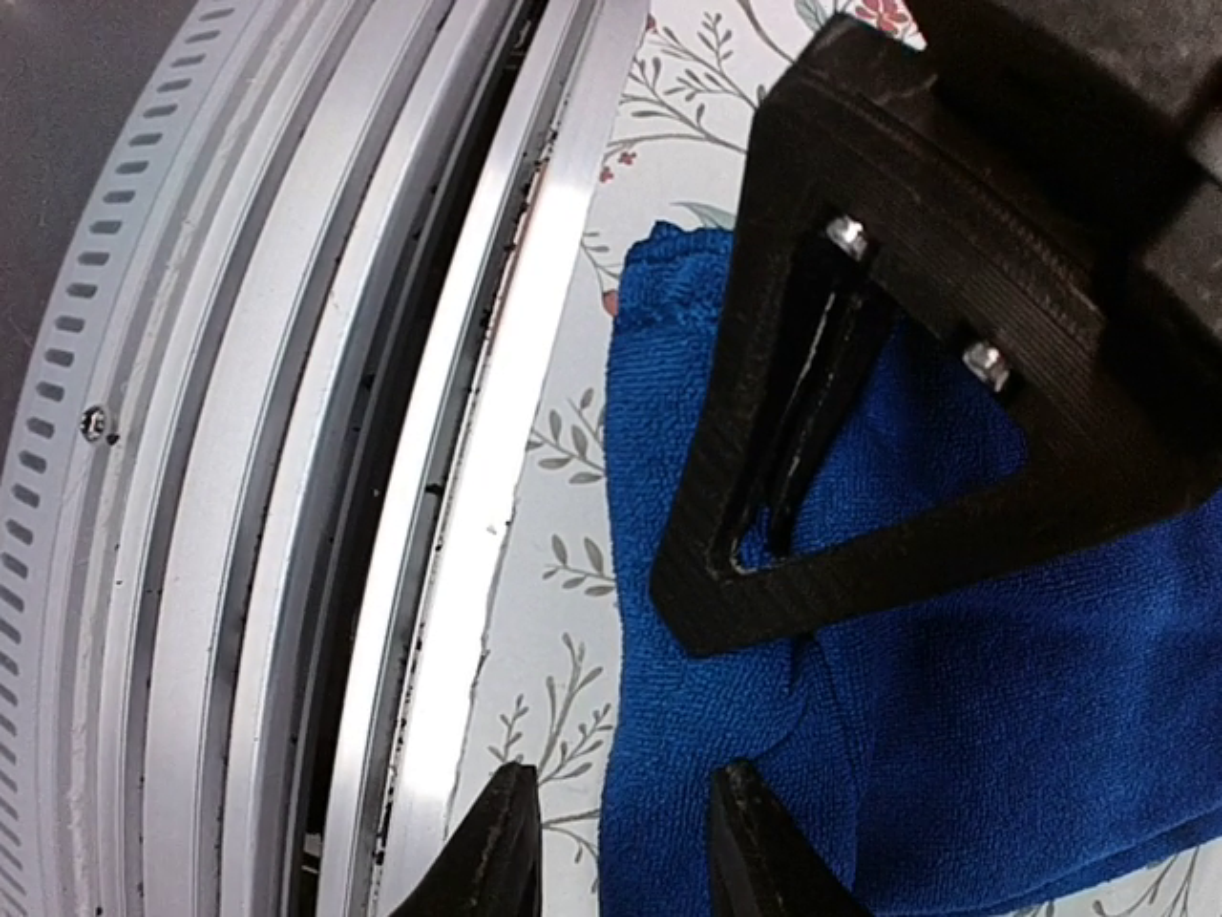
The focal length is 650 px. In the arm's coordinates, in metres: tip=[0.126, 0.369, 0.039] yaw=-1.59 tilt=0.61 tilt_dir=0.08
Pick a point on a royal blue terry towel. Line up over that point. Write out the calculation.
Royal blue terry towel: at (995, 746)
Spot straight below the gripper: (626, 769)
Offset right in the picture ≈ 0.070 m
Offset up in the picture ≈ -0.004 m
Picture right, in the arm's axes = (cos(yaw), sin(yaw)) = (cos(-1.59), sin(-1.59)) = (-0.019, -1.000)
Picture up, in the arm's axes = (-sin(yaw), cos(yaw)) = (1.000, -0.019)
Move = offset right · picture right + offset up · picture up = 0.070 · (-0.019, -1.000) + (-0.004) · (1.000, -0.019) = (-0.005, -0.070) m
Goal = tip + move = (0.126, 0.369) + (-0.005, -0.070) = (0.121, 0.299) m
Distance to move = √((-0.005)² + (-0.070)²) = 0.070 m
Lined up already (within 0.02 m)? 0.070 ≥ 0.02, so no
